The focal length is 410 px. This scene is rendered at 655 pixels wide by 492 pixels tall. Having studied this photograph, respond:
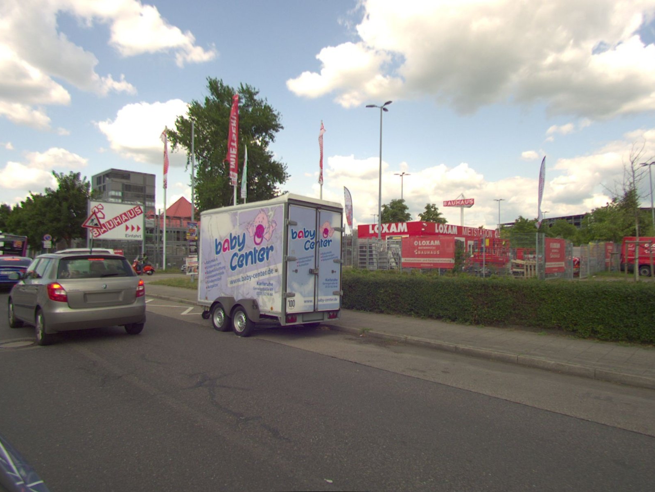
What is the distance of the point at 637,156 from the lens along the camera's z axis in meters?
13.9

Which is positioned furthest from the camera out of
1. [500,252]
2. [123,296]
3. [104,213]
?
[104,213]

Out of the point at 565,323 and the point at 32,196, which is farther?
the point at 32,196

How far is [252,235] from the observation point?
801cm

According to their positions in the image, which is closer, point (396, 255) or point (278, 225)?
point (278, 225)

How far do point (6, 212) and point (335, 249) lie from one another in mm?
72704

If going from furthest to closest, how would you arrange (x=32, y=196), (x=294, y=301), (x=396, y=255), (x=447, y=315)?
(x=32, y=196), (x=396, y=255), (x=447, y=315), (x=294, y=301)

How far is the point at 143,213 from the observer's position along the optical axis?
34131mm

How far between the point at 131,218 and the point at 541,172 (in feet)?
97.8

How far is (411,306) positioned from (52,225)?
146ft

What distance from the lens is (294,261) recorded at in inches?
293

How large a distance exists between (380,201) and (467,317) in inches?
885

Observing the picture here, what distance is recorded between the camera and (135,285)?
21.7ft

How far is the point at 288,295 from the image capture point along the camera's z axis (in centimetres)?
728

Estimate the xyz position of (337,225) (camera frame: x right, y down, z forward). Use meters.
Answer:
(0.21, -0.41, 8.32)

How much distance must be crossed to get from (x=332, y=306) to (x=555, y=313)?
4.25 m

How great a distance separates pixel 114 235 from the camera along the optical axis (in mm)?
32545

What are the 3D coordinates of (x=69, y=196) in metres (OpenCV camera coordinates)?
(-27.00, -5.03, 42.63)

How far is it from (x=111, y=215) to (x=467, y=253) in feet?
88.4

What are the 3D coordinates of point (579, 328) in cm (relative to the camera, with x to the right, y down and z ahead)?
(463, 146, 753)

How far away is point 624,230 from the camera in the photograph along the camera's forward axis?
2707 centimetres

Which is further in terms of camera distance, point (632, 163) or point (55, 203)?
point (55, 203)

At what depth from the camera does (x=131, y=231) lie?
33.5 meters
